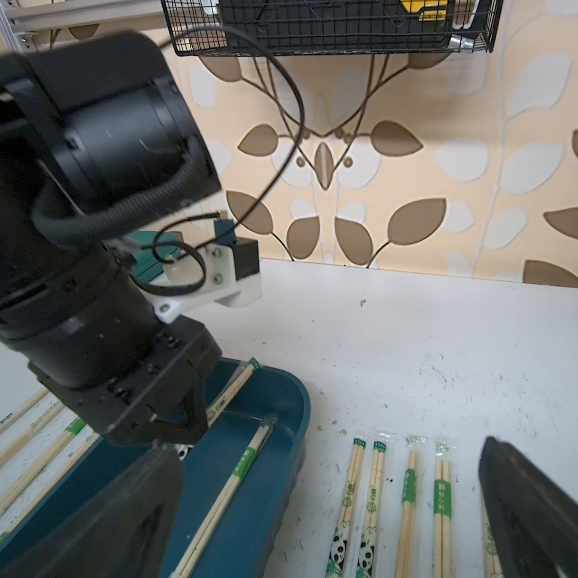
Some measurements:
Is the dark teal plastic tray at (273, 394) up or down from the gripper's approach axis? Down
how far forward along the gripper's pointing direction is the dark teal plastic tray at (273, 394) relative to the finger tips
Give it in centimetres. 18.6 cm
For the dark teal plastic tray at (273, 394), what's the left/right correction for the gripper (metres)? Left: 0.054 m
